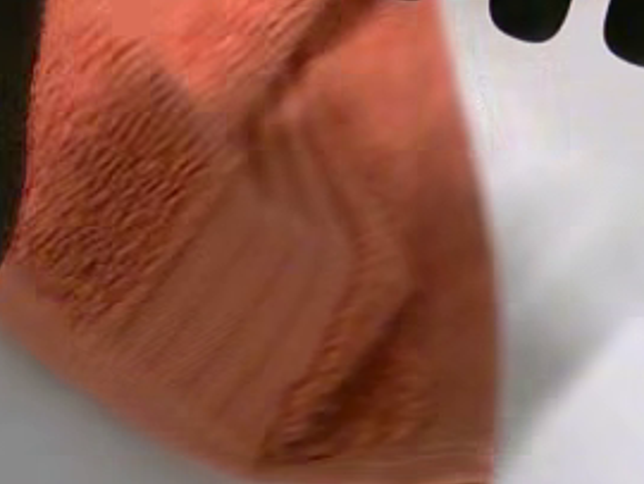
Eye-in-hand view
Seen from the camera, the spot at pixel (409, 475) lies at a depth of 6 inches.
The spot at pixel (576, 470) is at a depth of 8 inches.
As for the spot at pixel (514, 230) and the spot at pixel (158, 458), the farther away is the spot at pixel (514, 230).
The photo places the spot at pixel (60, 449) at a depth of 6 inches.
